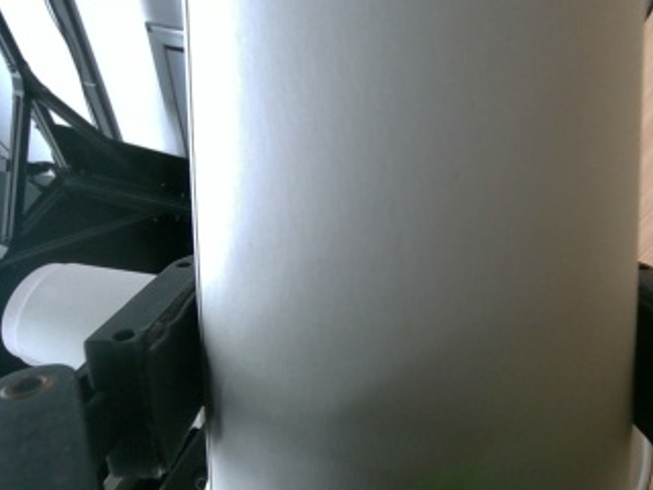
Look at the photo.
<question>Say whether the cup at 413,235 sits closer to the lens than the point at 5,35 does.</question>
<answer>yep</answer>
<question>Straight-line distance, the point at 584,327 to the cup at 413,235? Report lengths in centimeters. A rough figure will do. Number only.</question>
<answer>3</answer>
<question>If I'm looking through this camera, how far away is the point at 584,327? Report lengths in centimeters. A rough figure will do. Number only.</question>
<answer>6</answer>
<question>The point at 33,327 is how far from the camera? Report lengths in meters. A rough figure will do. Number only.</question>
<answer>0.26</answer>
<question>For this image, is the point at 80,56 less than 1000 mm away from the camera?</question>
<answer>nope</answer>
